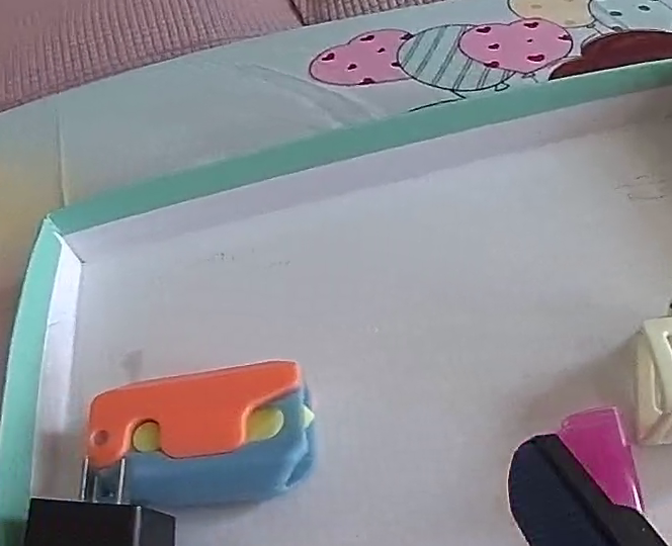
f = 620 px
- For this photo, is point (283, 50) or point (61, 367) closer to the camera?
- Point (61, 367) is nearer the lens.
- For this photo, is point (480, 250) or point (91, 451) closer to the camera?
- Point (91, 451) is nearer the lens.
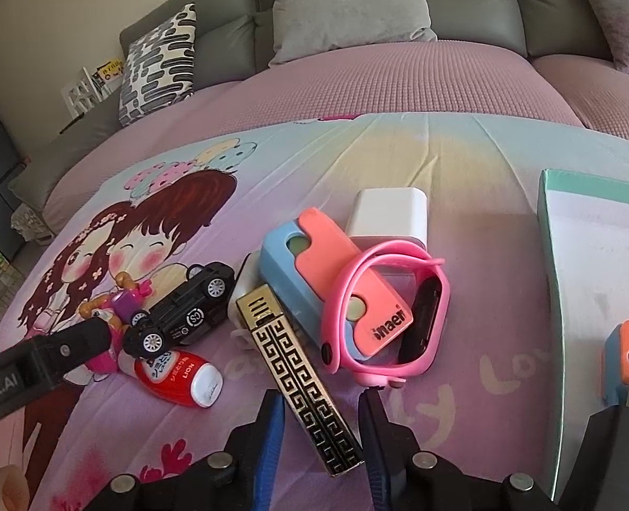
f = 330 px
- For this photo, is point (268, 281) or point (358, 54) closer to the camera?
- Point (268, 281) is nearer the lens.
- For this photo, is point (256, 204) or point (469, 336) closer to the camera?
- Point (469, 336) is nearer the lens.
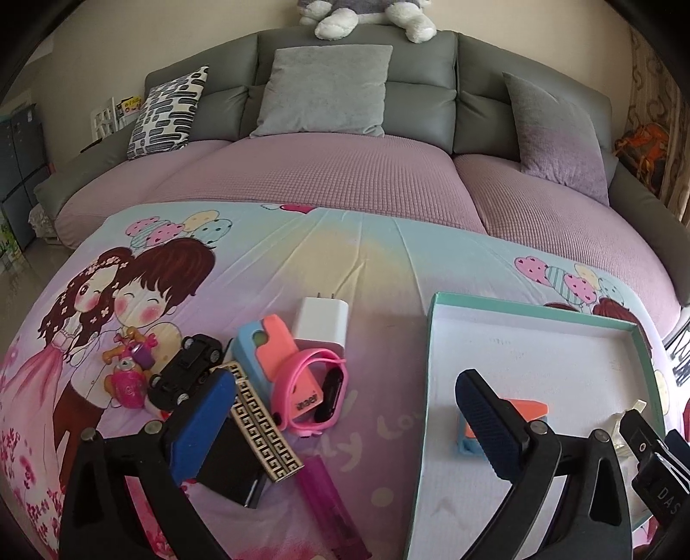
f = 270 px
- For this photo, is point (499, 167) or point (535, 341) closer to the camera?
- Point (535, 341) is nearer the lens.
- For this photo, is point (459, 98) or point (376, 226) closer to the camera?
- Point (376, 226) is nearer the lens.
